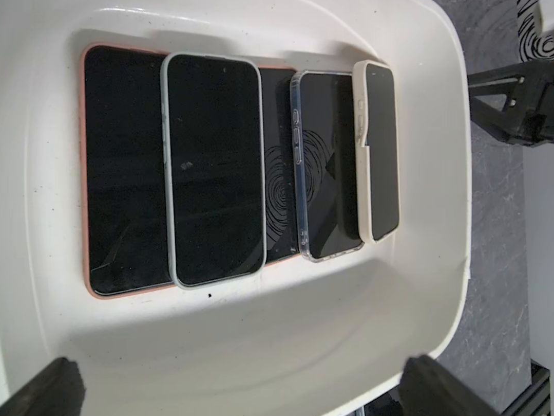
**Question:** how do i move the hand so it points straight at the phone seen at (x=210, y=87), left/right and up/down
Use centimetres.
**Answer:** left by 2.0, then up by 3.2

**Question:** Compute the distance along the gripper's forward axis from the finger tips to the phone seen at (x=210, y=87). Use centimetres. Digits only.
**Answer:** 17.2

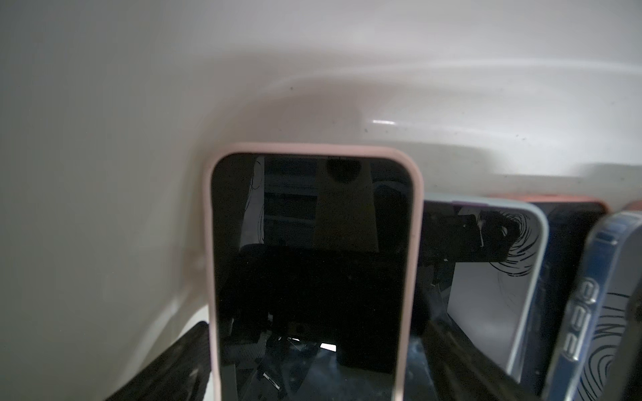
**Question:** how do i move the hand so it points straight at the phone seen at (x=580, y=364), left/right and up/down
Use centimetres.
**Answer:** right by 12.8, then down by 2.7

